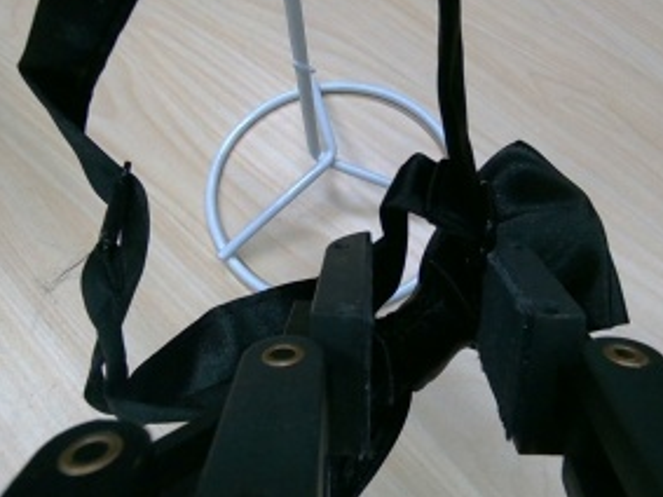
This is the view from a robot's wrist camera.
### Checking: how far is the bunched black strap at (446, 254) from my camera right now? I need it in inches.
4

